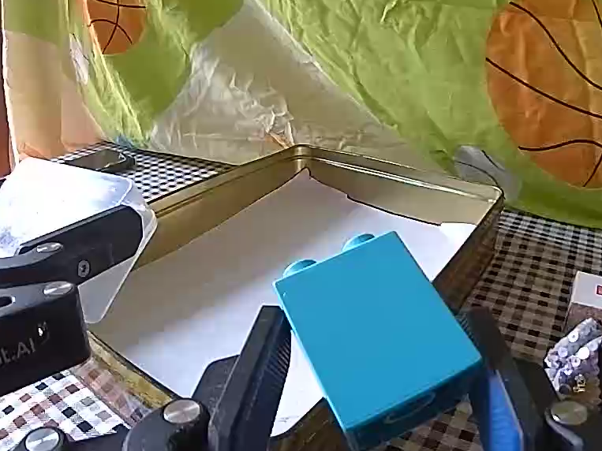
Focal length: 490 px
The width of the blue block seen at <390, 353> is 31mm.
